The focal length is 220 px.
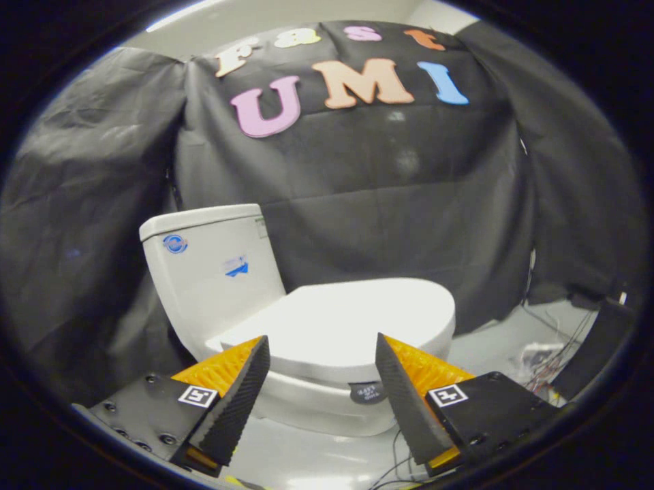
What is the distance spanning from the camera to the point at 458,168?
2.290 ft

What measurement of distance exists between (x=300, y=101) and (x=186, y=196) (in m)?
0.630

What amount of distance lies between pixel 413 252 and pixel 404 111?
614 millimetres

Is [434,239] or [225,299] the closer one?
[225,299]

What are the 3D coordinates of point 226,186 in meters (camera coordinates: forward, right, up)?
(0.778, -0.388, 0.262)

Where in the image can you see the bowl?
(323, 405)

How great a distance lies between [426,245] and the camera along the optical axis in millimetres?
748

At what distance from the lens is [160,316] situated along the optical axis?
1.507 ft

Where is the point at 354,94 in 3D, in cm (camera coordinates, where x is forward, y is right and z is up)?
(64.3, 10.0, 64.6)

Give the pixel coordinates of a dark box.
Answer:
[599, 344]

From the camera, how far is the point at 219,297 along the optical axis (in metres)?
0.442

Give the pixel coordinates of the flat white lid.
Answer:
(350, 320)

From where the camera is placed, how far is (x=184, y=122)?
744 millimetres

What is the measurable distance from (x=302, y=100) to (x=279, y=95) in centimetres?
10.7

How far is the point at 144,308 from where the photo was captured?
0.441 m

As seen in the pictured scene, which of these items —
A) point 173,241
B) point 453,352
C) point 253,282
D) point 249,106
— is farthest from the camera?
point 249,106

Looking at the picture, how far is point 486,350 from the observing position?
21.71 inches

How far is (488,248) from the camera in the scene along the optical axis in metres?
0.705

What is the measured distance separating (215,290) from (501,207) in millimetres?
1014

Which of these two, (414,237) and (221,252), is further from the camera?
(414,237)
